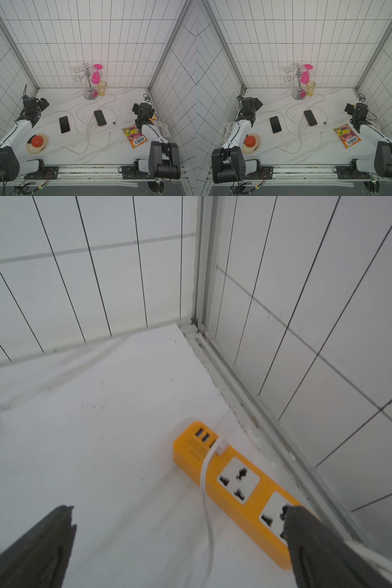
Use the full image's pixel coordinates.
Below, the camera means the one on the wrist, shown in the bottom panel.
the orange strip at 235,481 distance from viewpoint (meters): 0.223
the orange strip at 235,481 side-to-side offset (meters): 0.054 right
